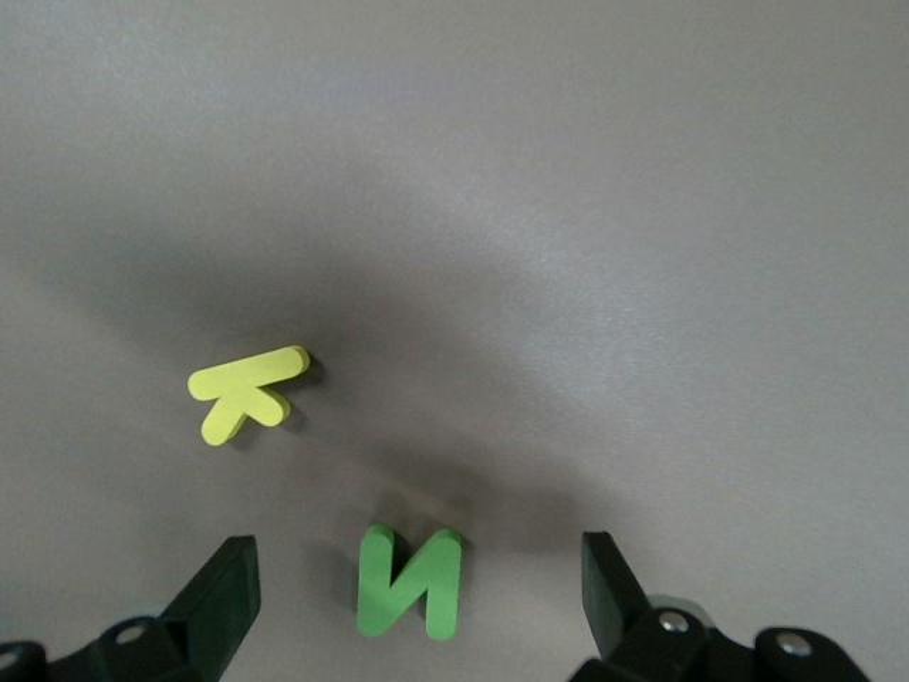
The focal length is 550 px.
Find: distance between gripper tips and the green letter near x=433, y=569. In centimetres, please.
0.9
